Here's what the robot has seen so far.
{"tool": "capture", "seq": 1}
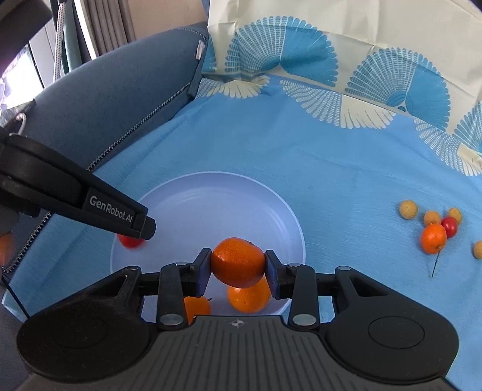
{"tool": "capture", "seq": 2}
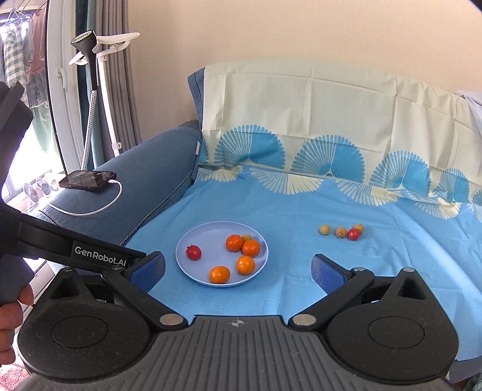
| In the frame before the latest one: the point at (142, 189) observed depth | 28.7 centimetres |
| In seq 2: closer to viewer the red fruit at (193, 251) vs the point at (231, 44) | the red fruit at (193, 251) |
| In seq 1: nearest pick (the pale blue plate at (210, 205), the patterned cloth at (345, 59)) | the pale blue plate |
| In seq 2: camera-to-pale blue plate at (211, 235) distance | 52.8 centimetres |
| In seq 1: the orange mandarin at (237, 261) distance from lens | 12.2 centimetres |
